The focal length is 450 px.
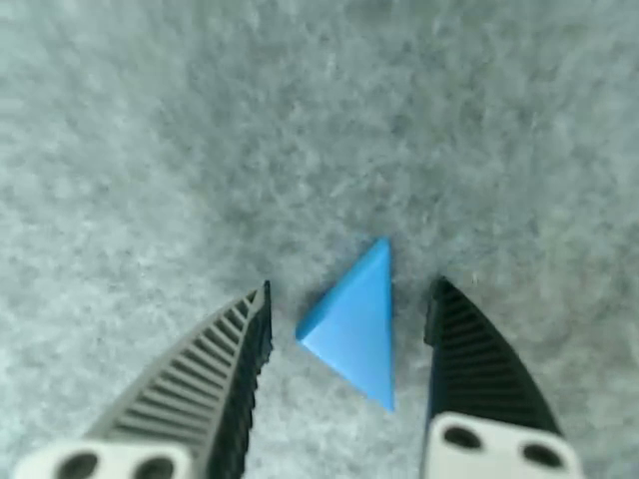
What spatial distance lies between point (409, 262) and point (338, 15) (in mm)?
60

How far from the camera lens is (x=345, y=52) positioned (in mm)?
95

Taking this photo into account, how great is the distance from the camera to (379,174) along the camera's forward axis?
0.11 meters

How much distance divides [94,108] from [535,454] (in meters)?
0.11

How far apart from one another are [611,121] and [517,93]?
2.4cm

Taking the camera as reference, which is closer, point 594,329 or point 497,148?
point 497,148

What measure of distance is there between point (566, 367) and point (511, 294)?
33 mm

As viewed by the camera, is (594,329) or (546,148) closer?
(546,148)

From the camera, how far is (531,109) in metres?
0.10

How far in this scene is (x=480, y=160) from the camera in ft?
0.35

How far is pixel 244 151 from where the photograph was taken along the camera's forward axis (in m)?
0.10

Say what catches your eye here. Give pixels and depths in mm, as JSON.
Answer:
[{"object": "blue triangle", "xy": [354, 323], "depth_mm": 115}]

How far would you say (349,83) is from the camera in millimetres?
97

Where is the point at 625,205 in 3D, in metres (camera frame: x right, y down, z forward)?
(0.076, -0.009, 0.112)

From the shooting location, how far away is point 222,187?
106 mm

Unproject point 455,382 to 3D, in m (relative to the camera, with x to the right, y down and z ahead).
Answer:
(0.027, 0.028, 0.088)

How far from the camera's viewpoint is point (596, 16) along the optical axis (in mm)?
94
